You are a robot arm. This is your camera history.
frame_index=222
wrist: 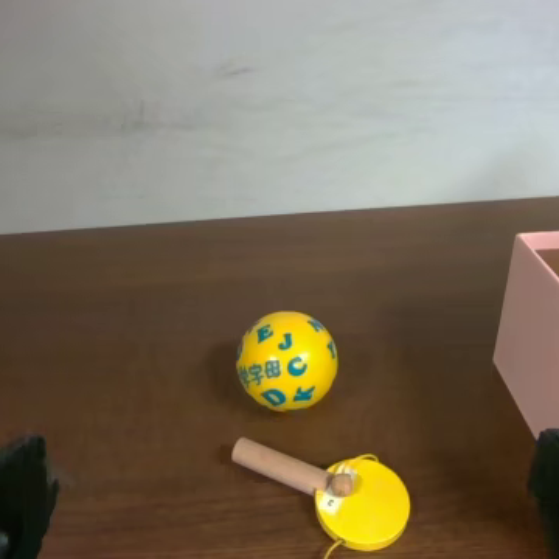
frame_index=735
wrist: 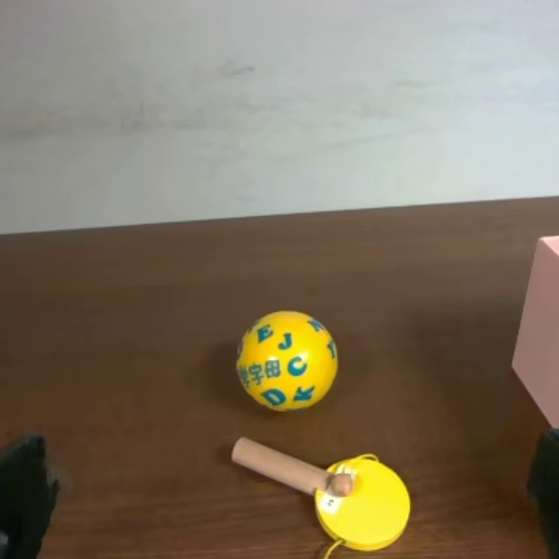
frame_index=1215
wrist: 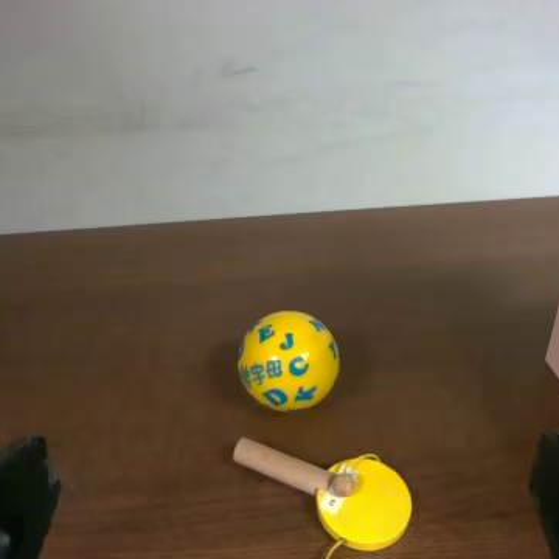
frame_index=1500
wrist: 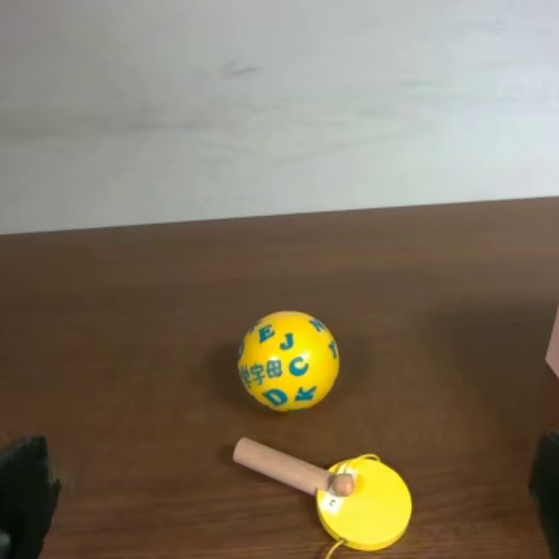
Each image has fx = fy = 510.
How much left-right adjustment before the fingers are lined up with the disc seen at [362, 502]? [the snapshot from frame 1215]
right 1.4 inches
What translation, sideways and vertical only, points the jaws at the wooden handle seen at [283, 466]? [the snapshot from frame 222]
left 0.3 inches, down 5.7 inches
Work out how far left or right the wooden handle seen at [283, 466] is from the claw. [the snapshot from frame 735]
left 0.3 inches
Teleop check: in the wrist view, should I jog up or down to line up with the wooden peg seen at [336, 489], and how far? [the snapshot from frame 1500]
down 5.7 inches
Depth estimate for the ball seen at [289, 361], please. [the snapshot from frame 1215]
11.9 inches
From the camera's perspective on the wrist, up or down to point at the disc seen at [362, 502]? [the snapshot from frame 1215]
down
